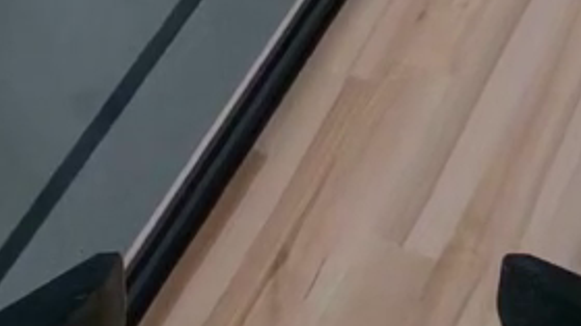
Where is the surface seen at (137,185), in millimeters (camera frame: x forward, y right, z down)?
(1636, -377, 56)

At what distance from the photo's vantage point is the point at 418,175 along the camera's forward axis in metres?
0.43

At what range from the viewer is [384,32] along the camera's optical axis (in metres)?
0.50

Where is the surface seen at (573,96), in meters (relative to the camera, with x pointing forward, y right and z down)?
(0.424, 0.174, -0.041)

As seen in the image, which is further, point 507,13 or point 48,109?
point 48,109

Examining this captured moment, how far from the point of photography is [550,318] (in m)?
0.09

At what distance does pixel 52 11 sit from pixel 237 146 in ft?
6.15

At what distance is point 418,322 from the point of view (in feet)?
1.25

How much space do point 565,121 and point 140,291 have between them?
11.34 inches

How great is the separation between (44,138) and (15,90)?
0.25m

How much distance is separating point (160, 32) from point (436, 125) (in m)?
1.58

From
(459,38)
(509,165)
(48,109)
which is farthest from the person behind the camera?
(48,109)

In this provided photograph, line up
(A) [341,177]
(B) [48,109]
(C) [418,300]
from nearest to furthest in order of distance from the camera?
(C) [418,300], (A) [341,177], (B) [48,109]

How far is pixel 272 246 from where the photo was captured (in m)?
0.43

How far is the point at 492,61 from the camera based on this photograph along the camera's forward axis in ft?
1.50

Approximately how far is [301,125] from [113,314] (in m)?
0.39

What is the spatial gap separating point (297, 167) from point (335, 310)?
0.353ft

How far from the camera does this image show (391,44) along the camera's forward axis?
49.2 centimetres

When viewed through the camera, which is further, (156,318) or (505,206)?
(156,318)

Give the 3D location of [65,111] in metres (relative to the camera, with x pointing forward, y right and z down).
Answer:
(1.864, -0.637, -0.146)

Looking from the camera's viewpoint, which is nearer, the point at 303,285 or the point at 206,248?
the point at 303,285

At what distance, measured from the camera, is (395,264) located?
0.40m

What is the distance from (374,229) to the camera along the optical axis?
0.42 meters
